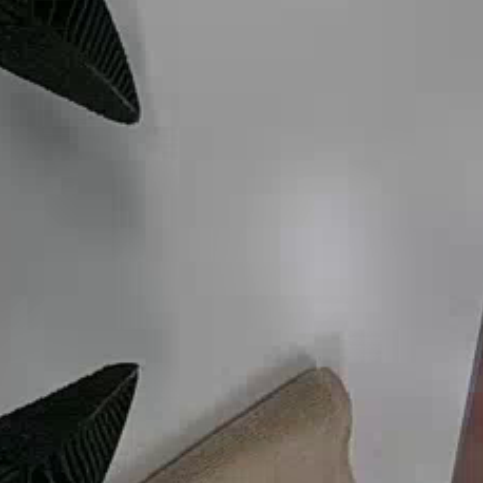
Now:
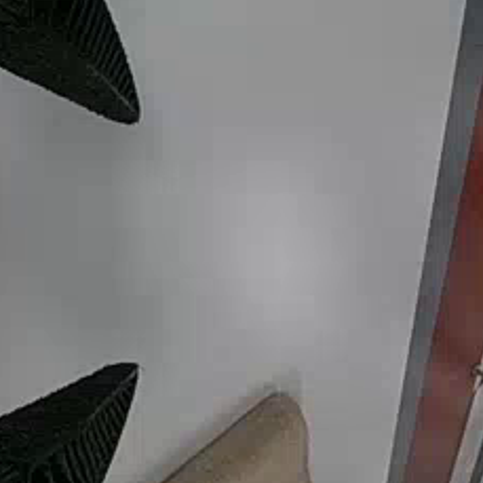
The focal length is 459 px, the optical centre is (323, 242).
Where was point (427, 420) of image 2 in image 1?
[477, 434]
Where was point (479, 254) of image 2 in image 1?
out of view
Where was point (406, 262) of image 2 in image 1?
[472, 266]
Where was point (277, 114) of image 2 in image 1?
[340, 103]
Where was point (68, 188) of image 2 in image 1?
[122, 183]
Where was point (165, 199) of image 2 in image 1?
[223, 196]
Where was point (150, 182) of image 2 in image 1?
[207, 177]
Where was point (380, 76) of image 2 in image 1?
[449, 62]
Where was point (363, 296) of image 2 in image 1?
[427, 303]
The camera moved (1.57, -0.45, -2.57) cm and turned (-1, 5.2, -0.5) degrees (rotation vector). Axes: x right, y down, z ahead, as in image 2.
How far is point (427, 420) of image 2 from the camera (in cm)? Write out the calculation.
Match in image 1: (477, 434)
Lens distortion: small
Without the rotation = (477, 434) rotated by (1, -5.2, 0.5) degrees = (429, 421)
Shift in x = 429 - 427 = 2 px, too small to triangulate
Depth by eye ≈ 303.2 cm
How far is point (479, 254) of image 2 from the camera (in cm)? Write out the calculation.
Match in image 1: out of view, so can't triangulate
Depth by eye ≈ 260.5 cm
